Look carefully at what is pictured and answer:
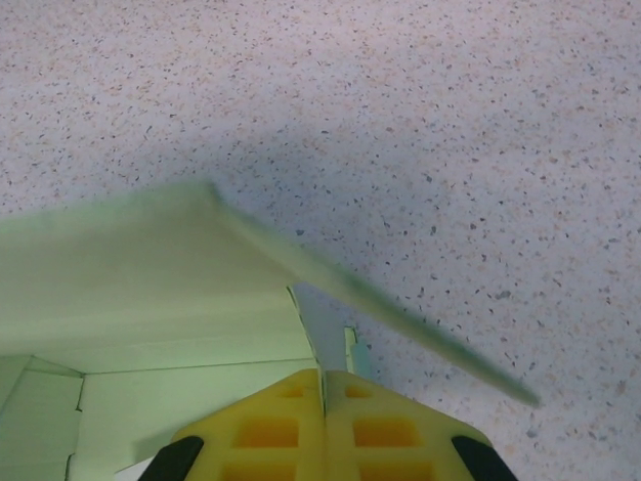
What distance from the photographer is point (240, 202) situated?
0.24 meters

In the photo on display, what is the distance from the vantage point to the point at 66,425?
0.19 meters

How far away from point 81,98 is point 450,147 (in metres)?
0.27

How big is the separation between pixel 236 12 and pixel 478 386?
31.2 cm

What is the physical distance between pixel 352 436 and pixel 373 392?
1.6cm

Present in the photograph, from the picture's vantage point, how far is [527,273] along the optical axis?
195 mm

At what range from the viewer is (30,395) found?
0.603 feet

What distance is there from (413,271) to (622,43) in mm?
197

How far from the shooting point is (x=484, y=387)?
177mm

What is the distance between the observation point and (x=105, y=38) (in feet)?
1.08

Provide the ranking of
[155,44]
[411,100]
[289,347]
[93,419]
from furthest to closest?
1. [155,44]
2. [411,100]
3. [93,419]
4. [289,347]

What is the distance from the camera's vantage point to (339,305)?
0.20 meters

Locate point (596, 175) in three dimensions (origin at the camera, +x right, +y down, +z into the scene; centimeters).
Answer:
(14.6, -3.4, 21.1)

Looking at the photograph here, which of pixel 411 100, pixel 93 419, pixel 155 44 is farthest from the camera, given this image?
pixel 155 44

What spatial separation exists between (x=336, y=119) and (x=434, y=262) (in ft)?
0.37

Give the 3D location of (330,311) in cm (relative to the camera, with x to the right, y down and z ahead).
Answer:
(0.5, 3.6, 20.2)

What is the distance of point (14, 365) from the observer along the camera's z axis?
0.597 ft

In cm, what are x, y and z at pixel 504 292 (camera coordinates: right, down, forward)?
(8.9, 2.5, 19.3)

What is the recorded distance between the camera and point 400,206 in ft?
0.73

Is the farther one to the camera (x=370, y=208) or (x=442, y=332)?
(x=370, y=208)

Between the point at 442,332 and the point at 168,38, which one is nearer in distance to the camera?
the point at 442,332

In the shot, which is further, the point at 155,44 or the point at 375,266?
the point at 155,44

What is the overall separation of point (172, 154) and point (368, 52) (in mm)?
148
